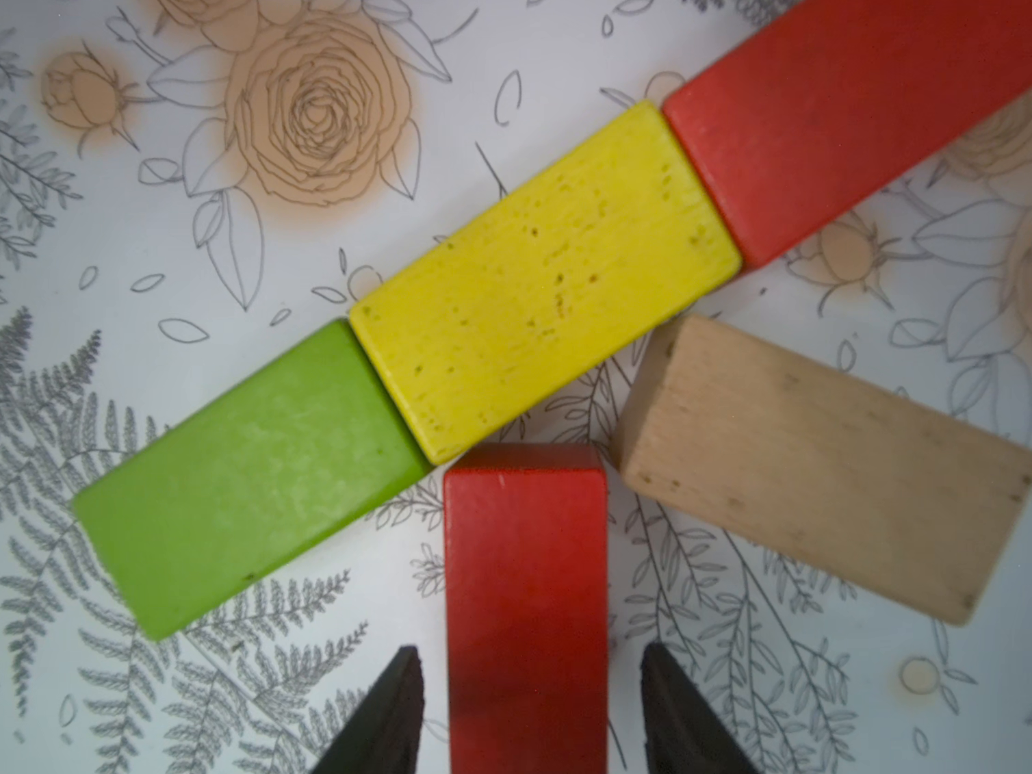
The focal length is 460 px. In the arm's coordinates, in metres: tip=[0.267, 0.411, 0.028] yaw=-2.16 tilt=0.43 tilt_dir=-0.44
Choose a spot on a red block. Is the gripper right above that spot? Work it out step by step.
Red block: pixel (527, 563)
Going straight down, the gripper lands at: (528, 669)
Gap right in the image ≈ 0.000 m
Gap up in the image ≈ 0.025 m
Image right, in the arm's axes = (cos(yaw), sin(yaw)) = (cos(-2.16), sin(-2.16)) = (-0.556, -0.831)
Image up, in the arm's axes = (-sin(yaw), cos(yaw)) = (0.831, -0.556)
Move = gap right * image right + gap up * image up = 0.000 * (-0.556, -0.831) + 0.025 * (0.831, -0.556) = (0.021, -0.014) m
Target = tip + move = (0.267, 0.411) + (0.021, -0.014) = (0.288, 0.397) m
Distance to move = sqrt(0.021^2 + (-0.014)^2) = 0.025 m
Lined up (within 0.02 m)? 0.025 >= 0.02, so no
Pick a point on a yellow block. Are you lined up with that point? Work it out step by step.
Yellow block: pixel (544, 279)
Going straight down, the gripper lands at: (528, 669)
Gap right in the image ≈ 0.003 m
Gap up in the image ≈ 0.071 m
Image right, in the arm's axes = (cos(yaw), sin(yaw)) = (cos(-2.16), sin(-2.16)) = (-0.556, -0.831)
Image up, in the arm's axes = (-sin(yaw), cos(yaw)) = (0.831, -0.556)
Move = gap right * image right + gap up * image up = 0.003 * (-0.556, -0.831) + 0.071 * (0.831, -0.556) = (0.057, -0.042) m
Target = tip + move = (0.267, 0.411) + (0.057, -0.042) = (0.324, 0.369) m
Distance to move = sqrt(0.057^2 + (-0.042)^2) = 0.071 m
Lined up (within 0.02 m)? 0.071 >= 0.02, so no
